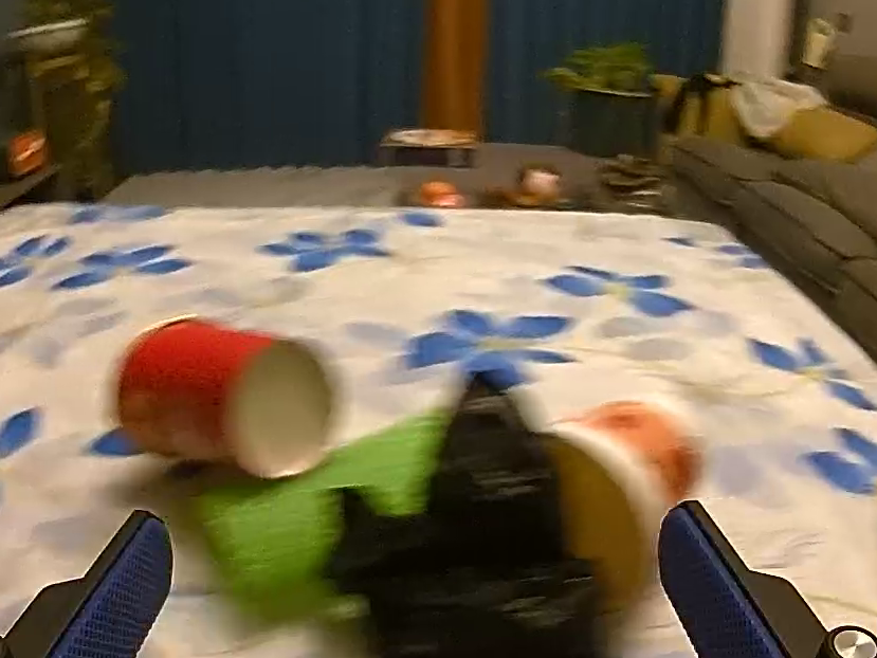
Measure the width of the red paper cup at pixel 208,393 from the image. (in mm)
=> roughly 50 millimetres
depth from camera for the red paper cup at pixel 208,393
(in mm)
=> roughly 222 millimetres
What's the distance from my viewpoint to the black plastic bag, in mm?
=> roughly 175 millimetres
